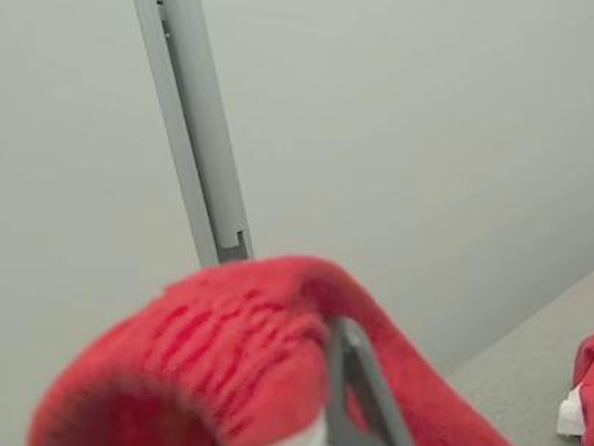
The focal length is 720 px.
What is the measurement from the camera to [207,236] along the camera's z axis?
799 mm

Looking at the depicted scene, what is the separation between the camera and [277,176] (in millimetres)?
860

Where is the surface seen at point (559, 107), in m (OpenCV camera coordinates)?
(0.478, -0.208, 1.301)

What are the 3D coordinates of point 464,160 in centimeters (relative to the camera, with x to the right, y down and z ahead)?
(26.1, -9.5, 111.1)

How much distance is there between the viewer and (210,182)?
805 mm

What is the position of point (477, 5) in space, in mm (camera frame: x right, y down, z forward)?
(276, -330, 1110)

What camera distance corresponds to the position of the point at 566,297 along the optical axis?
82.3cm

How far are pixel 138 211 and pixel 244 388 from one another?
0.679 meters

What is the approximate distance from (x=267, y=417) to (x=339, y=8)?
0.889m

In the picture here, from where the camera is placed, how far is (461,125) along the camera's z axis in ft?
3.606

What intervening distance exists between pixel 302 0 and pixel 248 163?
0.208 m

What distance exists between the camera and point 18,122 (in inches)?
25.59

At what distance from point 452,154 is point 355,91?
22.6 centimetres

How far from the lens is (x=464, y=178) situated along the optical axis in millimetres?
1114

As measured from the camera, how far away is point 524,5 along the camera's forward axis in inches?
47.05

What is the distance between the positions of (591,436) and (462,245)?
2.228ft

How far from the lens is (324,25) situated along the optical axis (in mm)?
897
